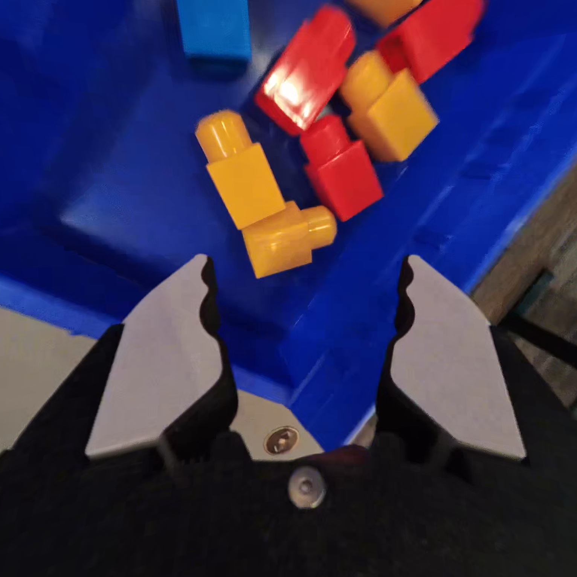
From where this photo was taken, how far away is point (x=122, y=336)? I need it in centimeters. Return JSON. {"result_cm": 8.7}
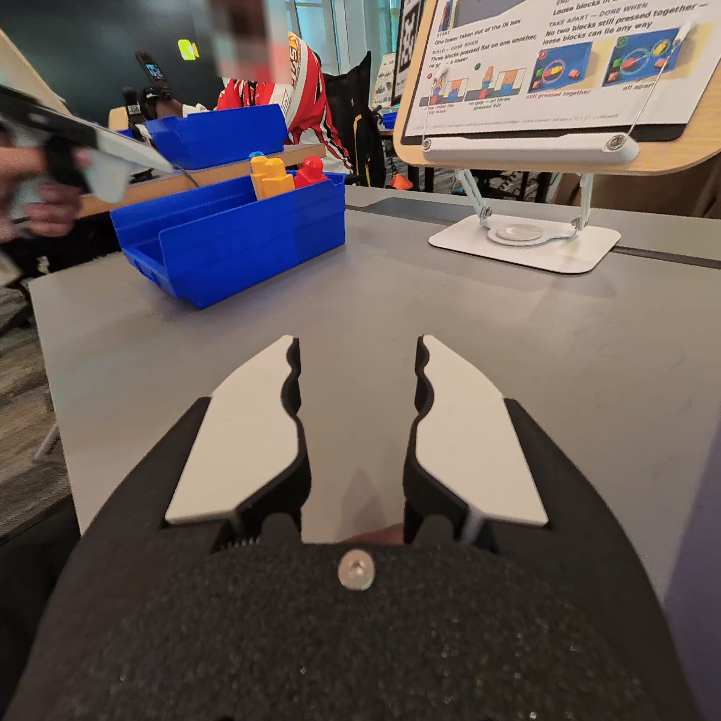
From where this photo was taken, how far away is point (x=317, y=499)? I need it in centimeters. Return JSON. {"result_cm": 18.7}
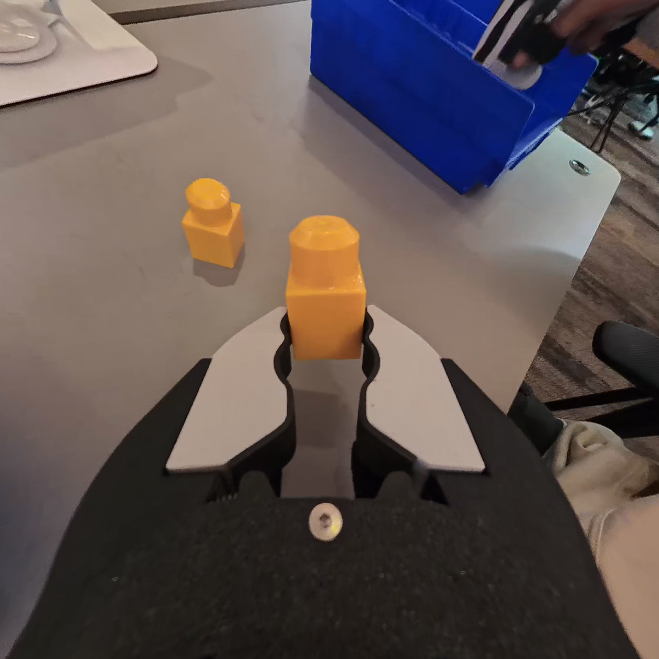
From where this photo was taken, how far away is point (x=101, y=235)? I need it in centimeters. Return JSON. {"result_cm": 21.0}
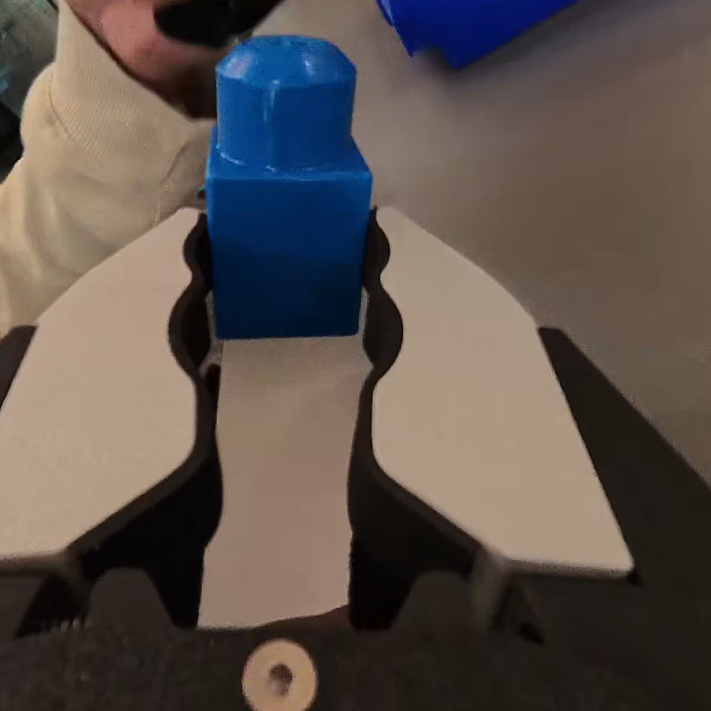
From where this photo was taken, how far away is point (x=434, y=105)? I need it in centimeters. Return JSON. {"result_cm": 34.2}
